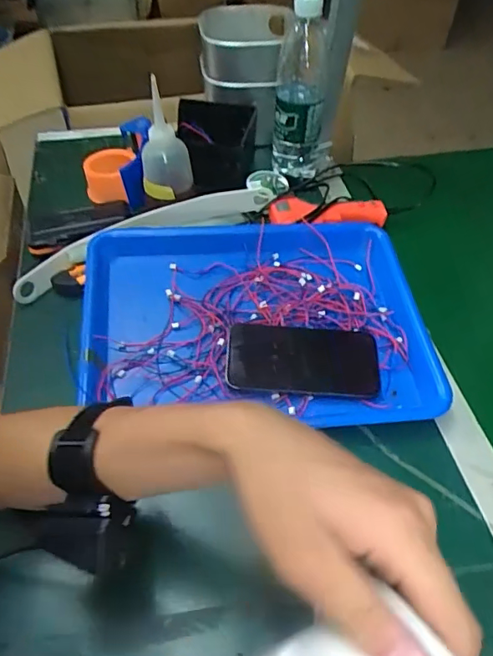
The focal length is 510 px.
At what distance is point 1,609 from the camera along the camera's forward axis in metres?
0.369

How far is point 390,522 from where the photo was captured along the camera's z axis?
20.2 cm

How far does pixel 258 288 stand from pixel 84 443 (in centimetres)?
28.4

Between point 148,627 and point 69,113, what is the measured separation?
2.550 feet

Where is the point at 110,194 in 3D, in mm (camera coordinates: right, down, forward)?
(-177, -174, 671)

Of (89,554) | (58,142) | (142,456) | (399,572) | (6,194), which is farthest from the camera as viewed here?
(6,194)

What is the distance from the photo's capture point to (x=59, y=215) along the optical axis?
0.651 meters

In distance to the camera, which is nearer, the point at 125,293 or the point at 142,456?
the point at 142,456

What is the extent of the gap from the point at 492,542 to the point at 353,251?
322 millimetres

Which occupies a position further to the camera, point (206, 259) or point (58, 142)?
point (58, 142)

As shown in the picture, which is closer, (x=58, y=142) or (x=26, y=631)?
(x=26, y=631)

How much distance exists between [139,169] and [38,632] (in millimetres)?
491

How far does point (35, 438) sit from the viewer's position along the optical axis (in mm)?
343

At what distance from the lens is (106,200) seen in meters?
0.679

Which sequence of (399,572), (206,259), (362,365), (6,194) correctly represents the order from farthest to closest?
(6,194), (206,259), (362,365), (399,572)

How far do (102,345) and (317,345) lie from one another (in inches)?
8.04

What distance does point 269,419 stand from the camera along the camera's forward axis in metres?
0.254

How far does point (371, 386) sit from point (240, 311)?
15.2cm

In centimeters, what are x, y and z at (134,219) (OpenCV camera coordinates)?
(-13.4, -13.0, 61.4)

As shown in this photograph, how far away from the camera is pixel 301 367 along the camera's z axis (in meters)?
0.490

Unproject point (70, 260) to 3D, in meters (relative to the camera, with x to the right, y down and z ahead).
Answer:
(-0.198, -0.076, 0.578)

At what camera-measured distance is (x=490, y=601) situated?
0.387 m

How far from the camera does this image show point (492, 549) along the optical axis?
1.326 ft
